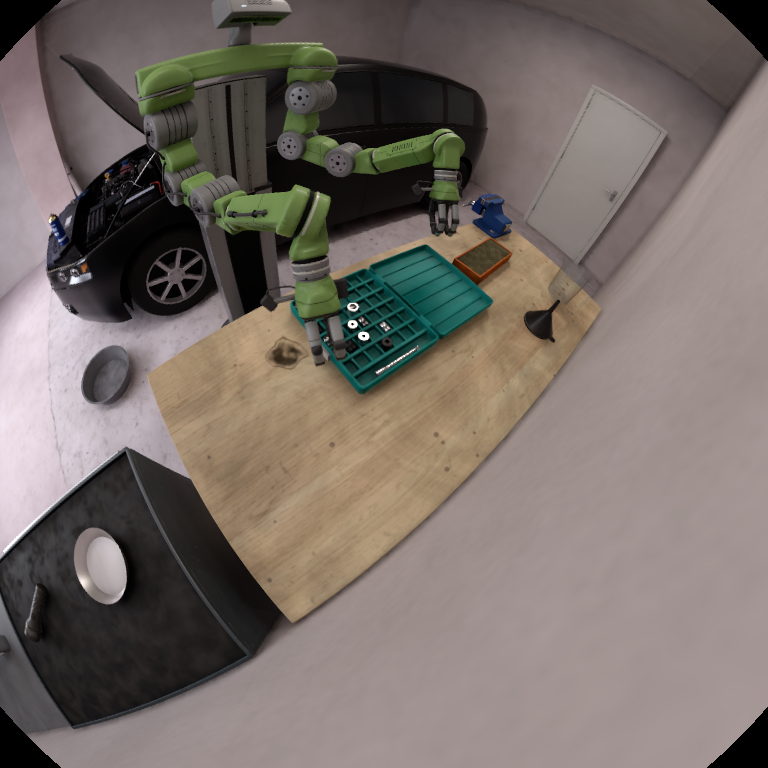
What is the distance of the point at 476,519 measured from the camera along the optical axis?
0.335 metres

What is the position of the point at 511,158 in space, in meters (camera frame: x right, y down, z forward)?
(1.605, -2.838, 2.824)

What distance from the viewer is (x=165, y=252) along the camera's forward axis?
50.32 inches

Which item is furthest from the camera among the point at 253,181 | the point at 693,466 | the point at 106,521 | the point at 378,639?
the point at 253,181

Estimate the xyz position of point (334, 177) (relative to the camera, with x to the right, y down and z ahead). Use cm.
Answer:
(-32.8, -136.7, 166.1)

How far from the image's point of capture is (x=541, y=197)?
2802mm

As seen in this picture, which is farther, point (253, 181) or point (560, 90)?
point (560, 90)

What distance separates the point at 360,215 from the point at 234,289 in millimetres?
1458

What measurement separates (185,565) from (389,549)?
38.3cm

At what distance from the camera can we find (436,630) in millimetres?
161

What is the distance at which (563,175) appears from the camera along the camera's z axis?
2415 millimetres

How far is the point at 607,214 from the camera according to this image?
90.37 inches

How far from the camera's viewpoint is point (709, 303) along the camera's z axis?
0.166 meters

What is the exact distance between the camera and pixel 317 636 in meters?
0.293

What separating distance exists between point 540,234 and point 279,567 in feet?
13.286

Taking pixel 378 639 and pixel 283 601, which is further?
pixel 283 601

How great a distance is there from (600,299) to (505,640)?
6.845 feet

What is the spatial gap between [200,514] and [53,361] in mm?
2239

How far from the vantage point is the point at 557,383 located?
2.240ft

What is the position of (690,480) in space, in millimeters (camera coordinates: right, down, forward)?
(150, 47, 87)

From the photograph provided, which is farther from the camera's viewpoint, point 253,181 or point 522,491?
point 253,181

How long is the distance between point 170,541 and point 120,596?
0.170 meters

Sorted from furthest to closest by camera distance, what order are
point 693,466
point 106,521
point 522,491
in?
point 106,521 > point 522,491 > point 693,466
